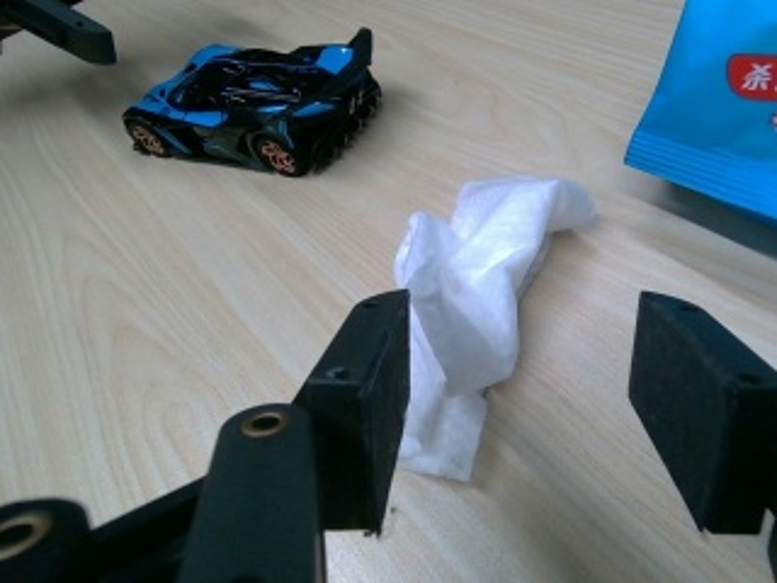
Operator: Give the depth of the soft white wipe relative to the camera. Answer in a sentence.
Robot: That's 15.7 cm.
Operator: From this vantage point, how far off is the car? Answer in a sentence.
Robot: I'd estimate 22.7 cm.
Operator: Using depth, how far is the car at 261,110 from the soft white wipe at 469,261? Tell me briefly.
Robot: Somewhere around 13.4 cm.
